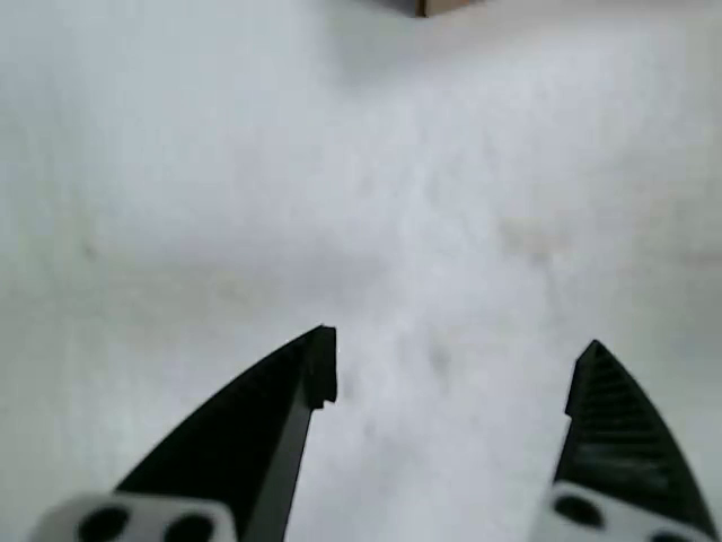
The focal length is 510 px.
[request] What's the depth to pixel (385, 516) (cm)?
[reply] 19.0 centimeters from the camera.
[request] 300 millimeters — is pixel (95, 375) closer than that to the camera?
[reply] Yes
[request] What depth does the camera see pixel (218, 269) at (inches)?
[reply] Depth: 7.6 inches.
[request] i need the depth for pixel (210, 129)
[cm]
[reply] The camera is 19.4 centimeters from pixel (210, 129).
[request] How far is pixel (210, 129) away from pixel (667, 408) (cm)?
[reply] Estimated: 19.5 centimeters.
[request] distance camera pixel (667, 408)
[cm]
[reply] Roughly 18.1 centimeters.
